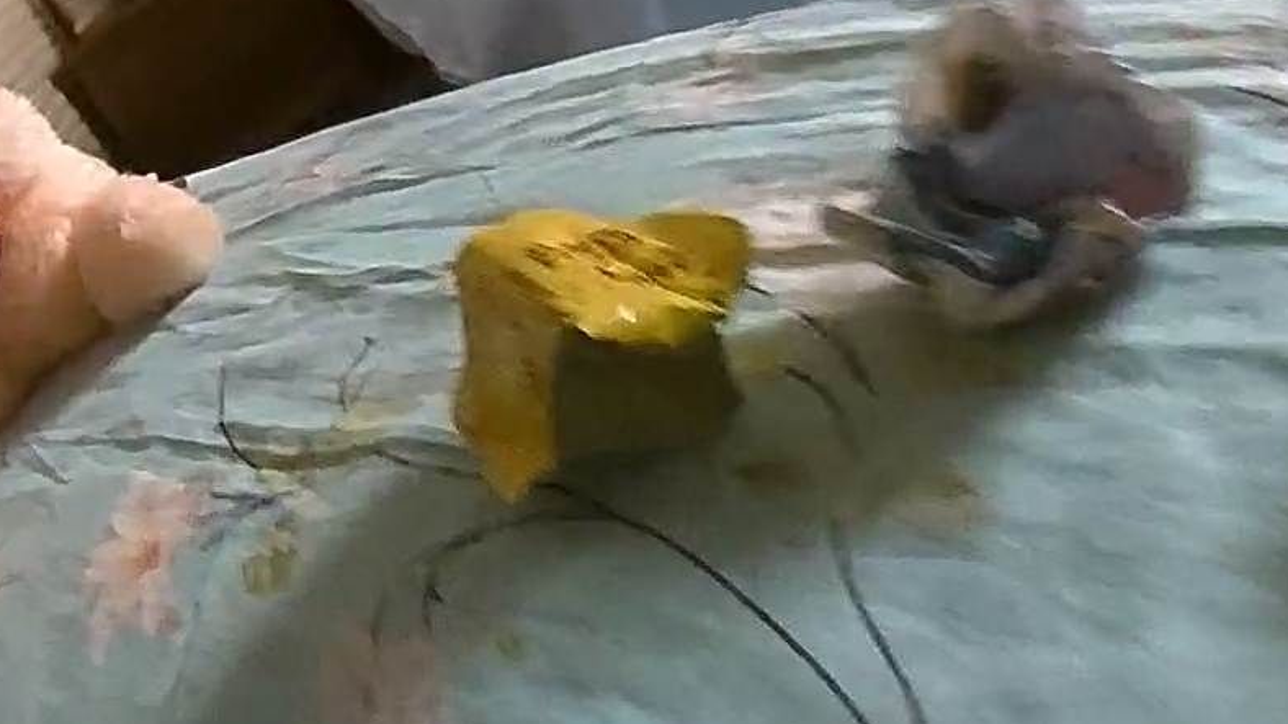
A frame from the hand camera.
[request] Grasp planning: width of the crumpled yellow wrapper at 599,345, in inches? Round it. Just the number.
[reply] 2
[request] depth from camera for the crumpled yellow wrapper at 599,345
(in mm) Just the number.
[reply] 169
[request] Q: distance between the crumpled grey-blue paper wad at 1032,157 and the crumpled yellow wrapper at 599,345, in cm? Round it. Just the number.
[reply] 9
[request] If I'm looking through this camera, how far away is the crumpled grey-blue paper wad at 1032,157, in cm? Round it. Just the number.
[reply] 16
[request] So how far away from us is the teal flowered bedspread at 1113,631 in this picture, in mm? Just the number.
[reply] 132
